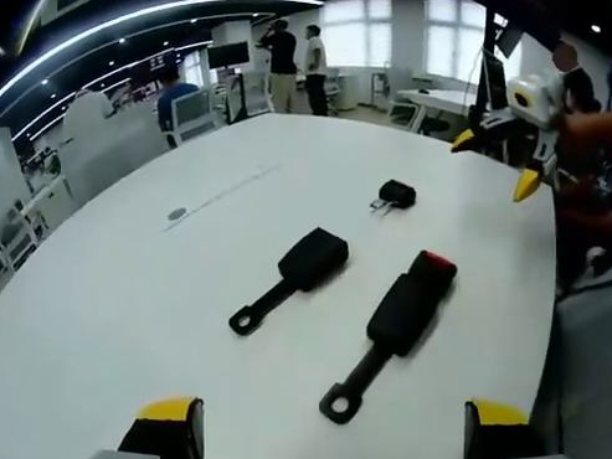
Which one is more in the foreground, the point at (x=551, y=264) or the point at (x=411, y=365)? point at (x=411, y=365)
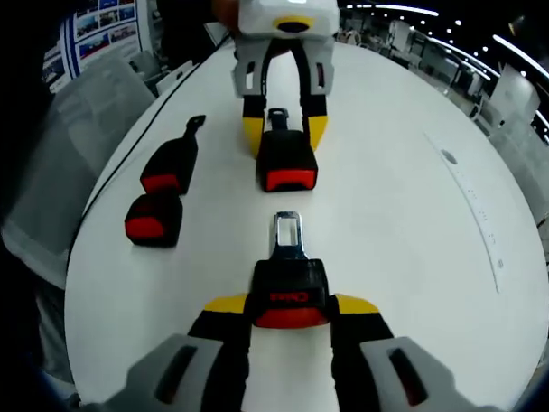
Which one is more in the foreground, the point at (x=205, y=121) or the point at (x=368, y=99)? point at (x=205, y=121)
